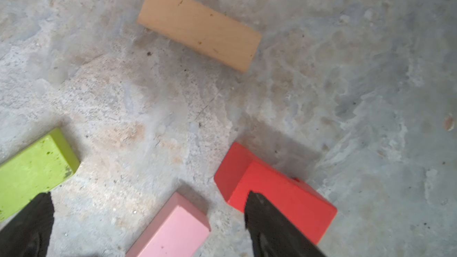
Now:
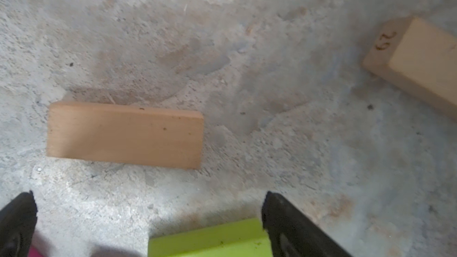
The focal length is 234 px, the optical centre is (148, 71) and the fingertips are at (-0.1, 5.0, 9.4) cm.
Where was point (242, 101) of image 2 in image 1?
[54, 58]
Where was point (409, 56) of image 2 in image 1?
[151, 12]
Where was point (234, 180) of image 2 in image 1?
[55, 119]
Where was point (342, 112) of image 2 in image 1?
[129, 59]
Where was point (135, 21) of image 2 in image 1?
out of view
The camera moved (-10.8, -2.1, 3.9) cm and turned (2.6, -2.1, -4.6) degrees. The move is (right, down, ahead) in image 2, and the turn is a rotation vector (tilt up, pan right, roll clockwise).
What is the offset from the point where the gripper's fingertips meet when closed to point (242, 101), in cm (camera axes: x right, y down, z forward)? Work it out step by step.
Match in image 1: (54, 58)
Lens distortion: small
Without the rotation = (54, 58) rotated by (-2.6, 2.1, 4.6) degrees = (65, 62)
Disparity in x = 65 - 242 = -177 px
Pixels from centre = 65 - 148 = -83 px
Depth = (focal length * move right - pixels from centre * move ahead) / disparity = (234 * (-10.8) - (-83) * 3.9) / (-177) = (-2527.2 - (-323.7)) / (-177) = -2203.5 / (-177) = 12.4 cm
Right of the camera = (x - centre x) * depth / focal length = (242 - 148) * 12.4 / 234 = 5.0 cm
Down from the camera = (y - centre y) * depth / focal length = (101 - 71) * 12.4 / 234 = 1.6 cm
From the fingertips = (right, down, depth) - fingertips = (5.0, 1.6, 12.4) - (-0.1, 5.0, 9.4) = (5.1, -3.4, 3.0) cm
Between the fingers? no
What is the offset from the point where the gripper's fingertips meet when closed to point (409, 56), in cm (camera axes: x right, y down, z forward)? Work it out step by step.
Match in image 1: (151, 12)
Lens distortion: small
Without the rotation = (151, 12) rotated by (-2.6, 2.1, 4.6) degrees = (164, 24)
Disparity in x = 164 - 409 = -245 px
Pixels from centre = 164 - 148 = 16 px
Depth = (focal length * move right - pixels from centre * move ahead) / disparity = (234 * (-10.8) - 16 * 3.9) / (-245) = (-2527.2 - 62.4) / (-245) = -2589.6 / (-245) = 10.6 cm
Right of the camera = (x - centre x) * depth / focal length = (409 - 148) * 10.6 / 234 = 11.8 cm
Down from the camera = (y - centre y) * depth / focal length = (56 - 71) * 10.6 / 234 = -0.7 cm
From the fingertips = (right, down, depth) - fingertips = (11.8, -0.7, 10.6) - (-0.1, 5.0, 9.4) = (11.9, -5.7, 1.2) cm
Between the fingers? no
